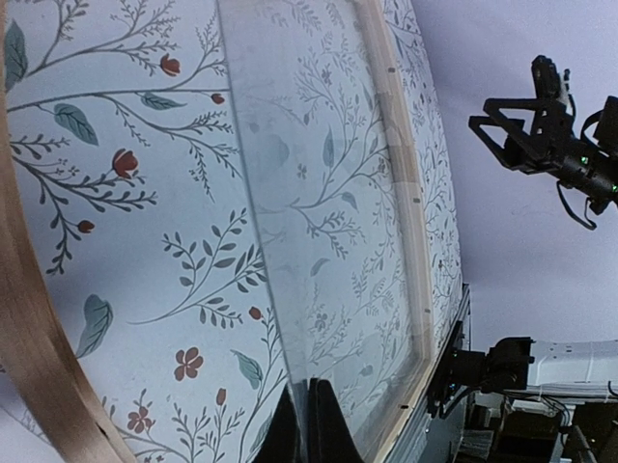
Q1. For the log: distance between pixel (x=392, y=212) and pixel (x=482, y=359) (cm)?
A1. 34.2cm

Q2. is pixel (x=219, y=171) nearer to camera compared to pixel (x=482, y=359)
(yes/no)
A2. yes

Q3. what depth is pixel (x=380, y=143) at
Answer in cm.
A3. 30.4cm

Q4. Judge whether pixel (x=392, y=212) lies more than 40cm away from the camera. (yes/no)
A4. no

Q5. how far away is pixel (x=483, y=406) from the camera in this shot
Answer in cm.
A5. 78.2cm

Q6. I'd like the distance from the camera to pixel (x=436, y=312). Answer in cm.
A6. 45.2cm

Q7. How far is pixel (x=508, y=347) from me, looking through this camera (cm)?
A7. 43.8cm

